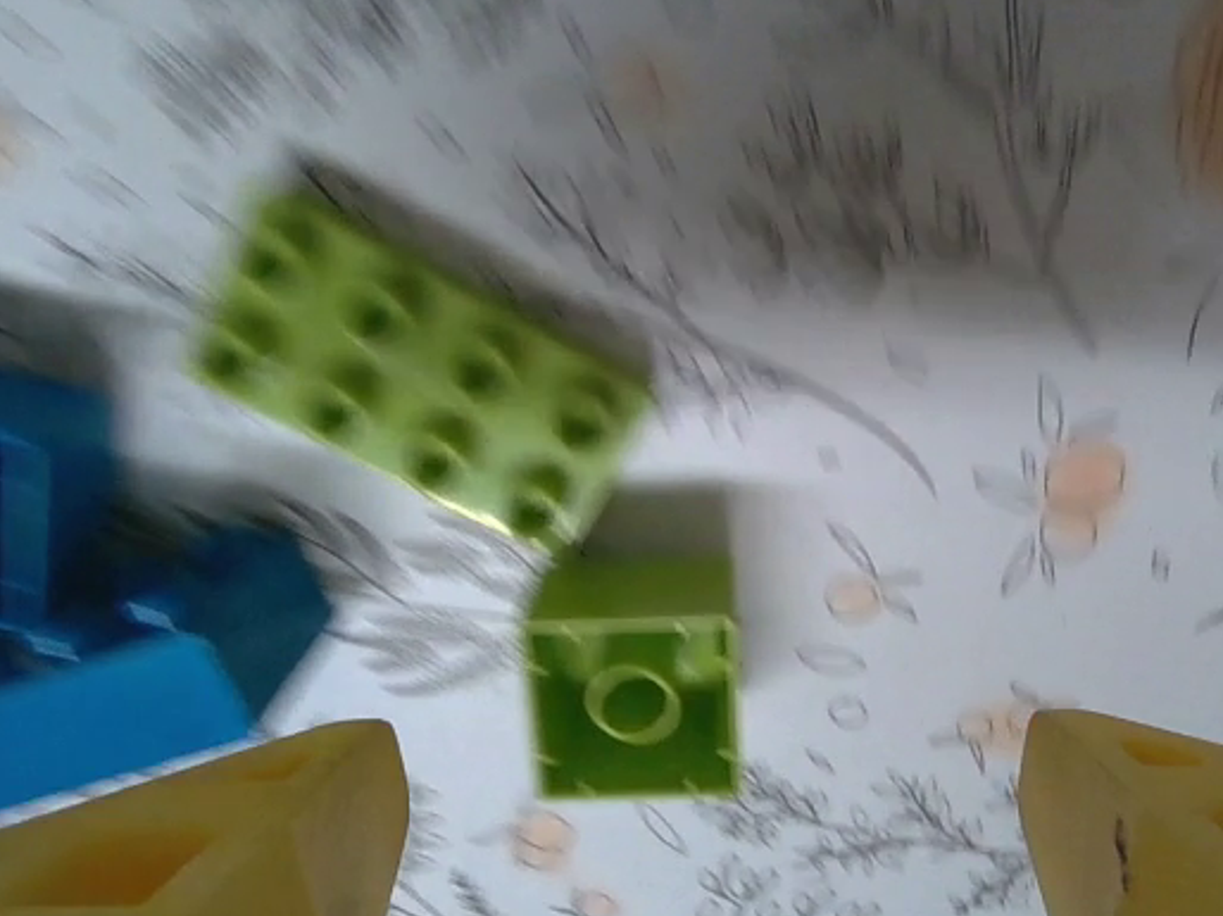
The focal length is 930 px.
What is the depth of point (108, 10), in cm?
13.0
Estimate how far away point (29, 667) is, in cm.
13.1
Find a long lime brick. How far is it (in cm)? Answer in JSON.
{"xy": [422, 362], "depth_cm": 13.4}
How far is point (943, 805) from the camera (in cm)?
17.0
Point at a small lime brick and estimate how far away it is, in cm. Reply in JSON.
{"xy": [631, 672], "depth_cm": 13.6}
